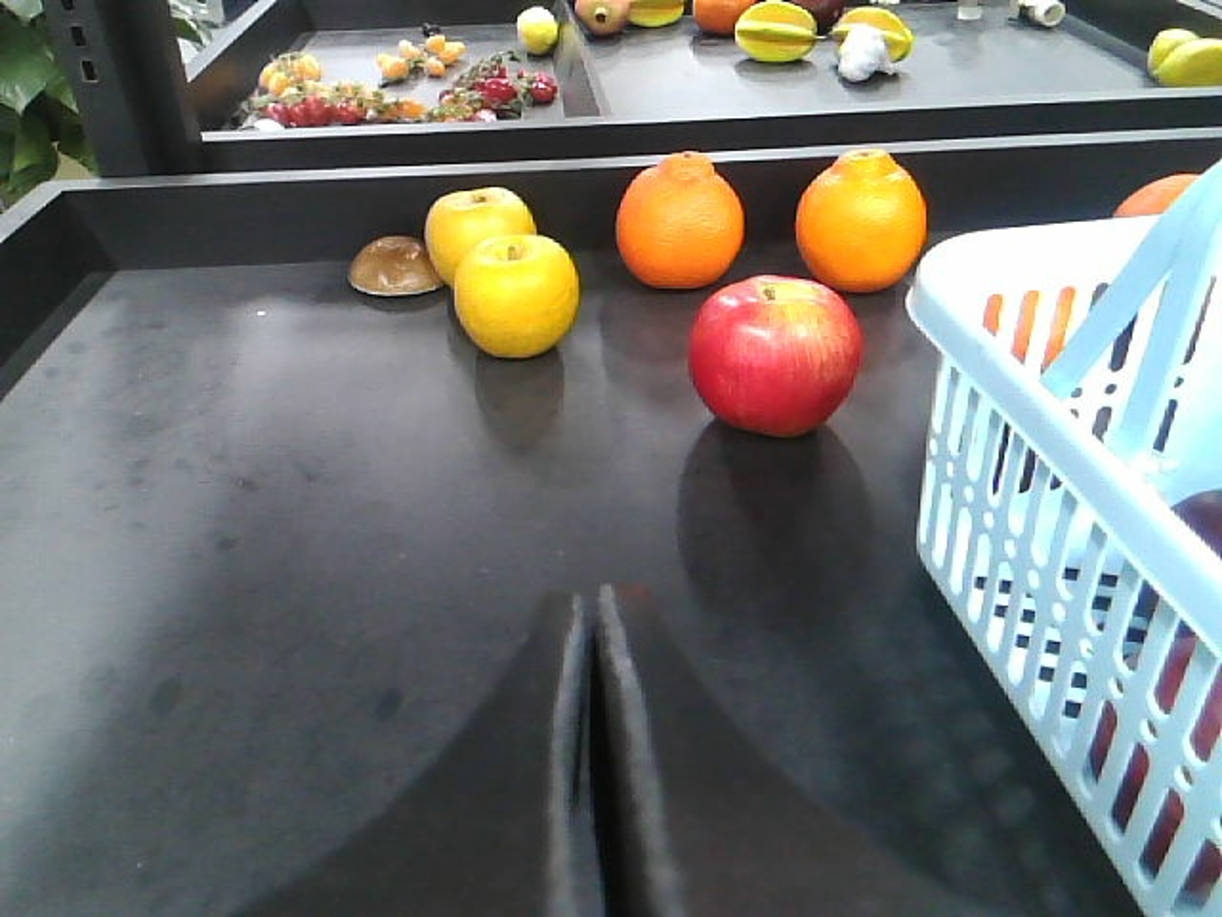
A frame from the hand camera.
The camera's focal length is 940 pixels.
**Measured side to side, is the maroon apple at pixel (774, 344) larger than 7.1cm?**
yes

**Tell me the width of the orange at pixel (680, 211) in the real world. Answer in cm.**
9.0

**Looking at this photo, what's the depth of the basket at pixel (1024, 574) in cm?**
34.0

